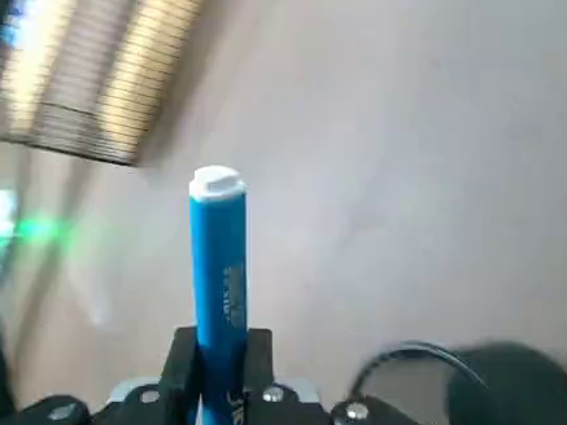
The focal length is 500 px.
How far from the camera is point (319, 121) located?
467 mm

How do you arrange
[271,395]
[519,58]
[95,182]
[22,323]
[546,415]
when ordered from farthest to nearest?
[22,323]
[95,182]
[519,58]
[546,415]
[271,395]

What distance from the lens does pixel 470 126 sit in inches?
13.82

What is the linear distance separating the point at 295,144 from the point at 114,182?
17.06 inches

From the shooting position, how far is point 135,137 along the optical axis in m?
0.734

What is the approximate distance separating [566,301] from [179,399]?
253 millimetres

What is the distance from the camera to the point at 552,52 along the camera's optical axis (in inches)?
12.49

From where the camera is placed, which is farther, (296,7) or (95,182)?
(95,182)

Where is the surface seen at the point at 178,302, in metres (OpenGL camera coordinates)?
(-0.127, -0.108, -0.607)

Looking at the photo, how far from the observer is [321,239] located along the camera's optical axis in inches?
17.39

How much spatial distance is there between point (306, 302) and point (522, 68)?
0.811ft

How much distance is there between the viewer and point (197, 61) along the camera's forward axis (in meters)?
0.667

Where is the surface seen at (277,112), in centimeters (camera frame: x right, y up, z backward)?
(-0.7, 10.5, -52.0)

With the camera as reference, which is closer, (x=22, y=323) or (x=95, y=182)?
(x=95, y=182)

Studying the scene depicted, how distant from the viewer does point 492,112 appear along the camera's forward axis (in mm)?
340

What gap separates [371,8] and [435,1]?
67 mm

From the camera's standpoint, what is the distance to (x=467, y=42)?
14.30 inches

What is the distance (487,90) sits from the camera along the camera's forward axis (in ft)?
1.135

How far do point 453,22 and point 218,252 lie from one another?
323 mm

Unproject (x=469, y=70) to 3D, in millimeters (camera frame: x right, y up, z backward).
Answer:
(132, 102, -359)

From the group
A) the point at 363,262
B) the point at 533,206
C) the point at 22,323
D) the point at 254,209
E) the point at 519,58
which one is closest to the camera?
the point at 533,206

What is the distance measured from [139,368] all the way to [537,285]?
50.4 cm

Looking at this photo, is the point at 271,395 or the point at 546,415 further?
the point at 546,415
